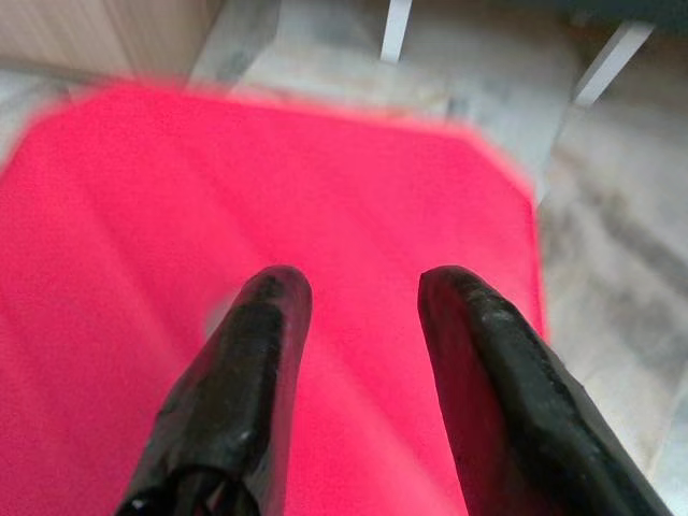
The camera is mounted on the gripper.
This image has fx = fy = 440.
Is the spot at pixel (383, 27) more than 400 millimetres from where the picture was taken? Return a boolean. true
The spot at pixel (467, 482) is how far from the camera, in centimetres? about 7 centimetres
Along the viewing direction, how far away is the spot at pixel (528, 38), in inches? about 36 inches
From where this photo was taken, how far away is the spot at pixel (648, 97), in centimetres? about 88 centimetres
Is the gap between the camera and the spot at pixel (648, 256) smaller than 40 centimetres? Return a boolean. false
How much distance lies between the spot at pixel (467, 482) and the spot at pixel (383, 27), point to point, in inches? about 38 inches
